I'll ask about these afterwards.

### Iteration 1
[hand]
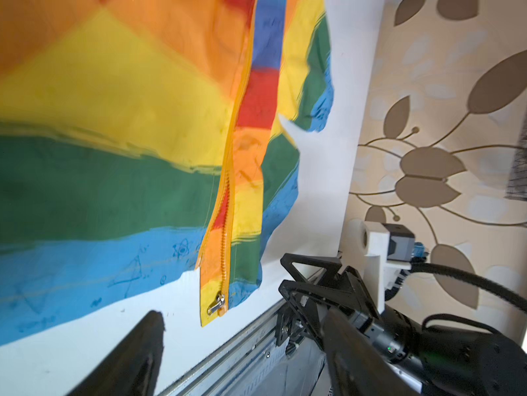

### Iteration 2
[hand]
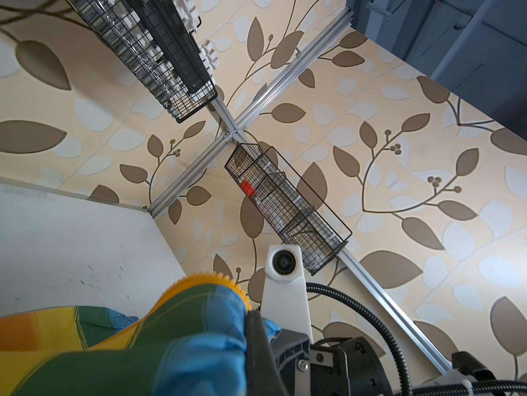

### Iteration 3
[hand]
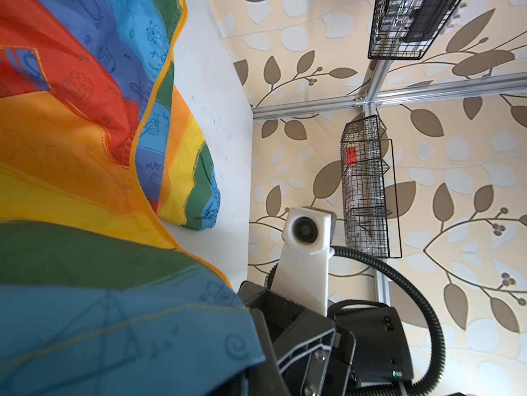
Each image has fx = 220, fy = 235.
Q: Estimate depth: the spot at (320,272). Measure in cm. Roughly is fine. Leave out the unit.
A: 19
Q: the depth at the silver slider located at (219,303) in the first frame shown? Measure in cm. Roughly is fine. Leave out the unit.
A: 26
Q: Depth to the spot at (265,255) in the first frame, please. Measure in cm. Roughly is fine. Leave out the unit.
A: 33
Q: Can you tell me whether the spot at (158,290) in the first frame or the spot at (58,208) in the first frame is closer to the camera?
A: spot at (58,208) in the first frame
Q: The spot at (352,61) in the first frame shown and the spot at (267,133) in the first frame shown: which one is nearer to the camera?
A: spot at (267,133) in the first frame shown
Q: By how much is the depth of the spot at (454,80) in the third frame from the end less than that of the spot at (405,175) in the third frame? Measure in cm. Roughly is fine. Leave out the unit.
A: 15
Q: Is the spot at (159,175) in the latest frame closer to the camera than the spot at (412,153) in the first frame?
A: yes
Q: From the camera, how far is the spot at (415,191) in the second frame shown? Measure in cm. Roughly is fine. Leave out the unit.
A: 65
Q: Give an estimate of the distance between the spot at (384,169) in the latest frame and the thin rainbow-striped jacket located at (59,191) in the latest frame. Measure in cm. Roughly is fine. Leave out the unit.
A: 82
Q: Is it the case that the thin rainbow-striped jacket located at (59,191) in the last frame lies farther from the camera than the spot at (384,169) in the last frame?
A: no
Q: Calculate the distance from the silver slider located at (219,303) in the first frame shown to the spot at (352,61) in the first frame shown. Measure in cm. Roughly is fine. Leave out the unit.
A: 51
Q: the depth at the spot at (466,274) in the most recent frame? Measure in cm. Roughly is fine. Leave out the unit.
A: 67
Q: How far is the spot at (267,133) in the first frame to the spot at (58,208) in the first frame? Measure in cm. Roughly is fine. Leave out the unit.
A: 19
